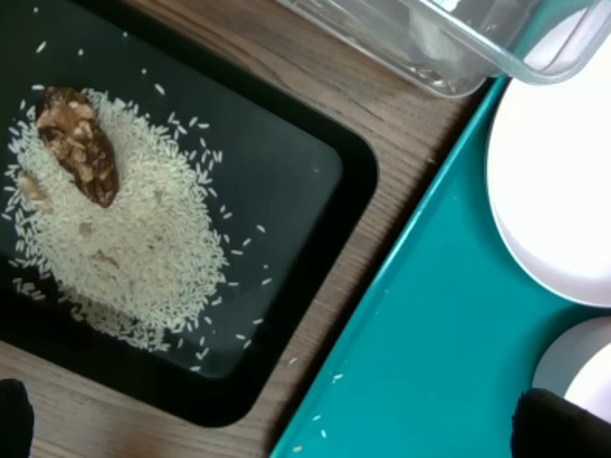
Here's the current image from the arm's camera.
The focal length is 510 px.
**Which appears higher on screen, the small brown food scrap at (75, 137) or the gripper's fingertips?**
The small brown food scrap at (75, 137) is higher in the shot.

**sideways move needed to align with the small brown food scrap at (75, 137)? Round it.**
It's 10 cm left.

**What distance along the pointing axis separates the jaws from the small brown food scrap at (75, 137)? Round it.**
Roughly 19 cm.

